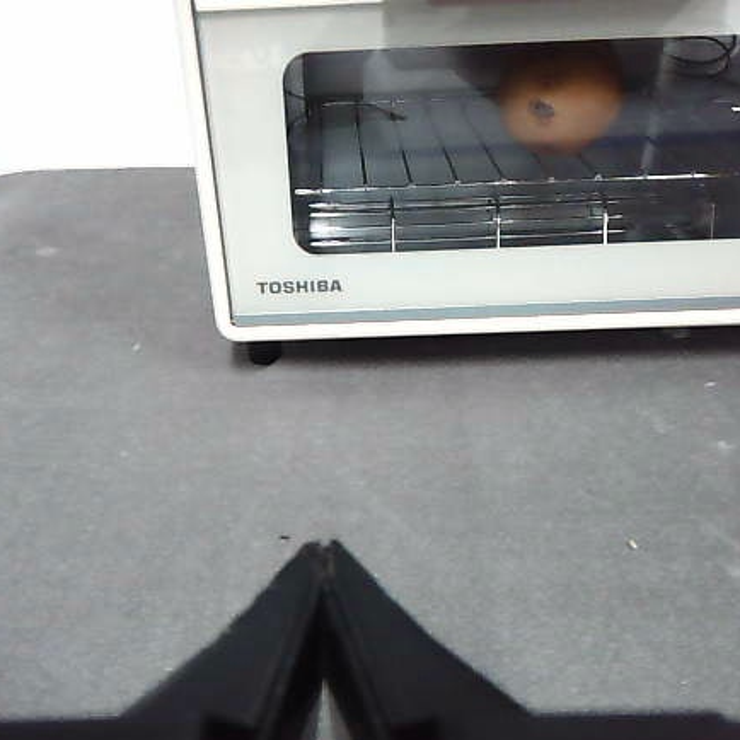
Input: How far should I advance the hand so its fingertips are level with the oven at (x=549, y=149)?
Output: About 25.6 cm.
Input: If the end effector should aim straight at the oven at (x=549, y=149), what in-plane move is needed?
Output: 9.9 cm to the right, 5.9 cm up.
